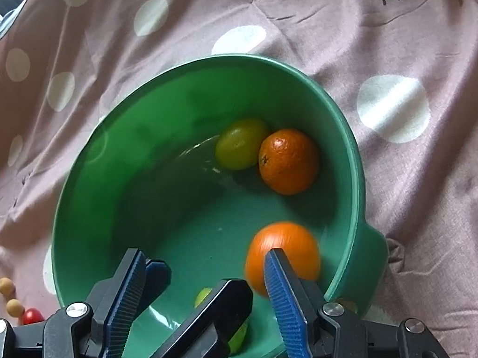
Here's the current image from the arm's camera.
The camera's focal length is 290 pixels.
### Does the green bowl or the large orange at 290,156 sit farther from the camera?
green bowl

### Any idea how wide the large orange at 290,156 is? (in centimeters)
3.9

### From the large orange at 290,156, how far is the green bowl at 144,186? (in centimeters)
13.2

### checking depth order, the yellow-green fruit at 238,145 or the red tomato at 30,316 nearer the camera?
yellow-green fruit

